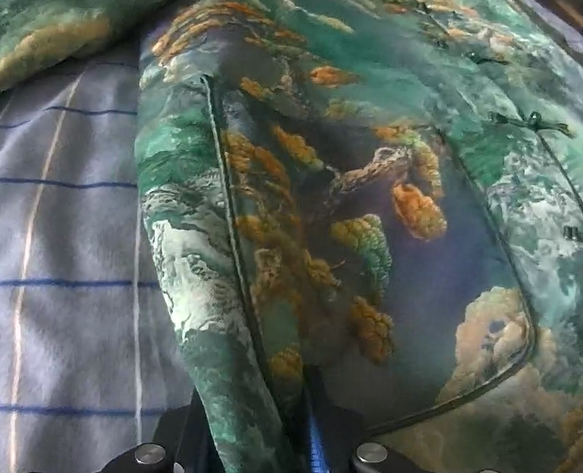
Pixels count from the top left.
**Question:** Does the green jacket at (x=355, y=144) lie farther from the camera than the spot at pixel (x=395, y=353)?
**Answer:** yes

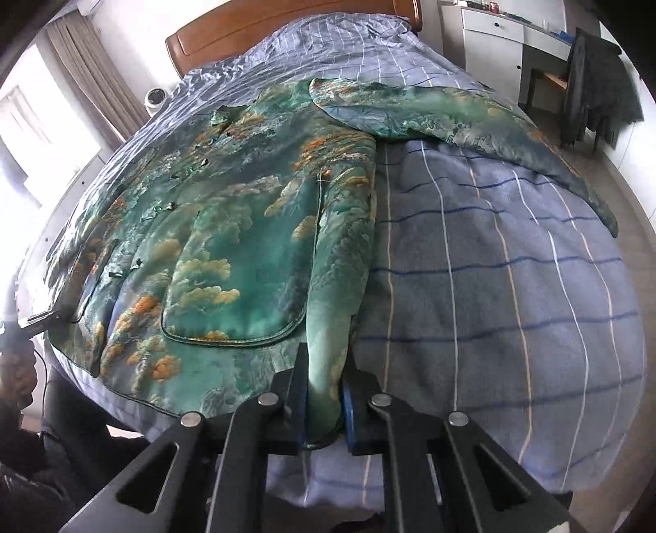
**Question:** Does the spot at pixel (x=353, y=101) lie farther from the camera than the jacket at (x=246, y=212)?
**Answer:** yes

